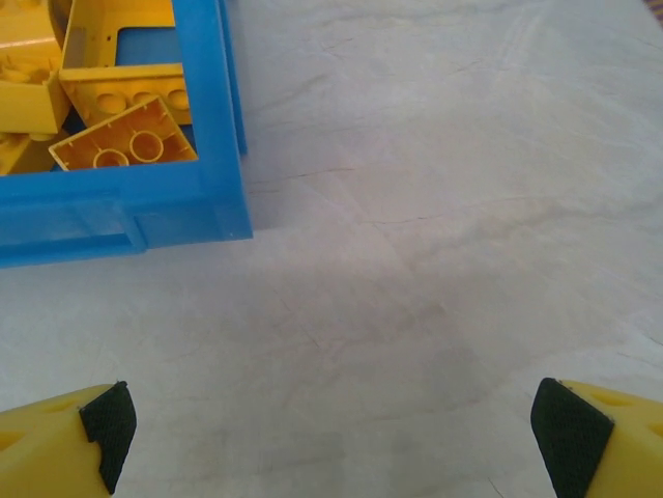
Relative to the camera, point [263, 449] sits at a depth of 5.8 inches.
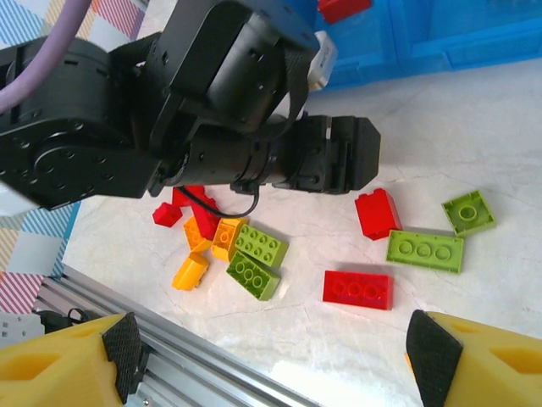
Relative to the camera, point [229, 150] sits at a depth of 8.3 inches.
